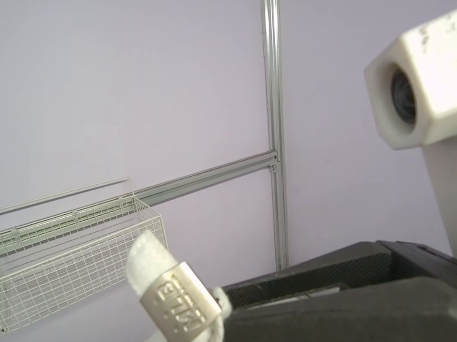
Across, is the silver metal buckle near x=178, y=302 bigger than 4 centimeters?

nope

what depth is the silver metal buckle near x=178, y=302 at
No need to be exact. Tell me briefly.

From the viewpoint of this photo, the silver metal buckle near x=178, y=302 is 4 inches away.

